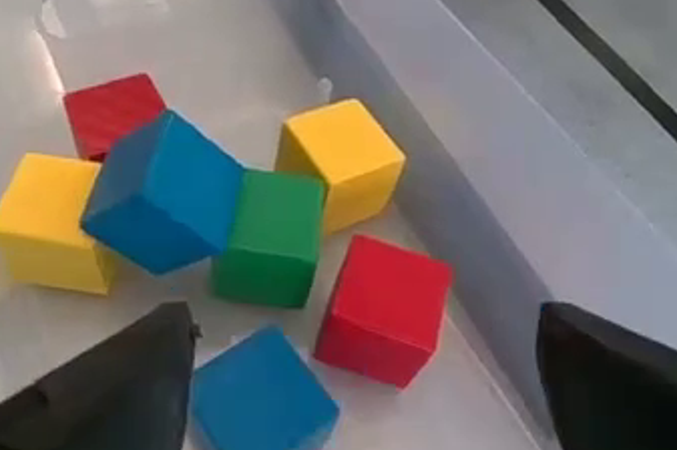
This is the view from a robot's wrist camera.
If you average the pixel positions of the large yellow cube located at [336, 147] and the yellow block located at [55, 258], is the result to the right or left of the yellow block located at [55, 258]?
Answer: right
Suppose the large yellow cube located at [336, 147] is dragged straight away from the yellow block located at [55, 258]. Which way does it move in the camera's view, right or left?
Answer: right
